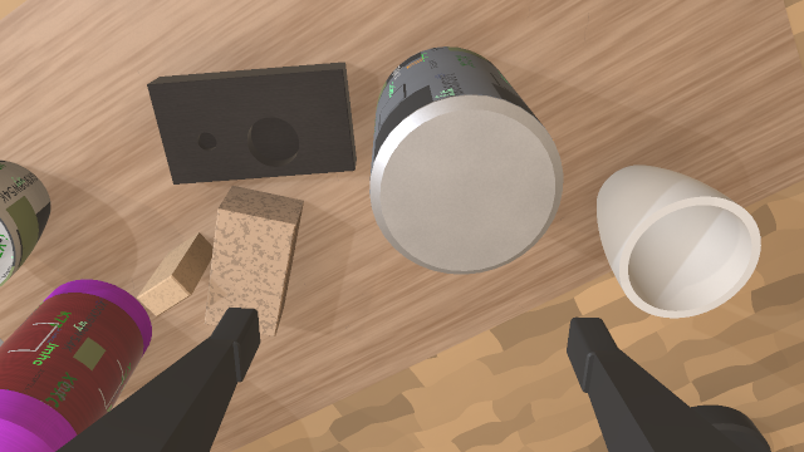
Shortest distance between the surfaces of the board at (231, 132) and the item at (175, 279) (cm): 3.7
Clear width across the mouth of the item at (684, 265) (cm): 5.8
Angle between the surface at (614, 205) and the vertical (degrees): 8
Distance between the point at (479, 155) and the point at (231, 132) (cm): 14.8
